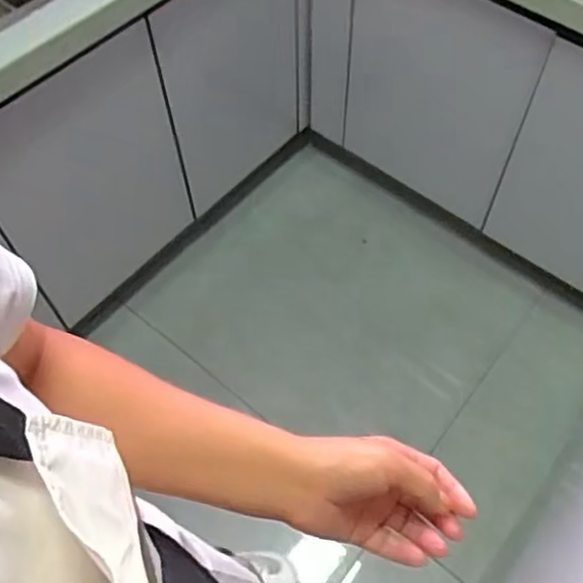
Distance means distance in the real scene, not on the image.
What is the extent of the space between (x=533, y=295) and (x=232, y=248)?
775 mm

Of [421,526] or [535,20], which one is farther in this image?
[535,20]

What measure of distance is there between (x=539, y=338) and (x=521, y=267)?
0.603ft

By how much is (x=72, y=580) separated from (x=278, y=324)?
4.487 ft

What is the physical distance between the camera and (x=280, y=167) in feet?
5.597

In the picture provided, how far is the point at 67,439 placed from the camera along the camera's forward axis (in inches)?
12.16

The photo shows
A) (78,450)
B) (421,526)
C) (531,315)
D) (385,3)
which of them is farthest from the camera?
(531,315)

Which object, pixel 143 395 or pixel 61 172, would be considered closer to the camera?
pixel 143 395

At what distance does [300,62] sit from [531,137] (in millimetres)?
558

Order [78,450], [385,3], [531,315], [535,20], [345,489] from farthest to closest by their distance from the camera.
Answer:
1. [531,315]
2. [385,3]
3. [535,20]
4. [345,489]
5. [78,450]

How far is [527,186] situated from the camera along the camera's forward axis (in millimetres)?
1469

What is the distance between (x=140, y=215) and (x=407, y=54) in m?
0.705

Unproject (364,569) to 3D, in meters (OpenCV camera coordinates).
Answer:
(0.145, 0.535, 1.309)

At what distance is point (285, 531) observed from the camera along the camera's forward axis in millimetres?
1308

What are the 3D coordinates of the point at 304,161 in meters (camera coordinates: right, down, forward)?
(0.036, -0.346, 1.705)

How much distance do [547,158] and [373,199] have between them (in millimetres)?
474

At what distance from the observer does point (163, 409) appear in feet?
1.405

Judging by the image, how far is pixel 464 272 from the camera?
5.407 feet

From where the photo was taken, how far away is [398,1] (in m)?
1.238

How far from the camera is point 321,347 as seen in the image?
1652mm

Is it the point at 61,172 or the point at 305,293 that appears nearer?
the point at 61,172

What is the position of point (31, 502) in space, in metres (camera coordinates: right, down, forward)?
(-0.107, 0.087, 0.286)

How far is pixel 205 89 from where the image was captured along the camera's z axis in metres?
1.617
